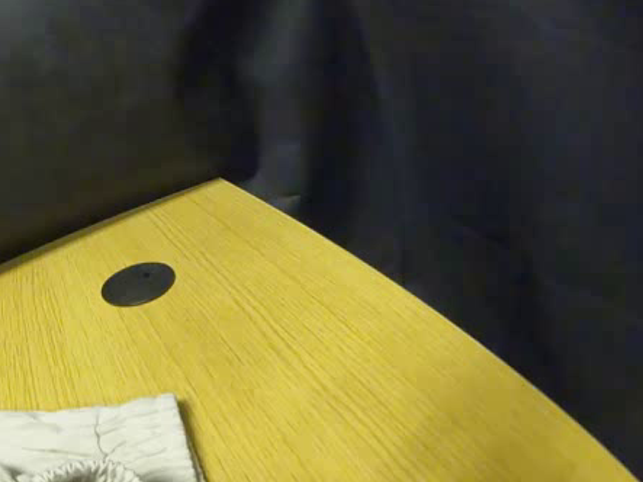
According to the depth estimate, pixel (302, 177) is 54.0 cm from the camera.
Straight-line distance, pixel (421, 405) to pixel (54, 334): 24.8 cm.
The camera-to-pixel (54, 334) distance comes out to 27.9 cm.
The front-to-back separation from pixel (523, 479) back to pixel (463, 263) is 40.0 cm.
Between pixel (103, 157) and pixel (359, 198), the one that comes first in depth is pixel (103, 157).
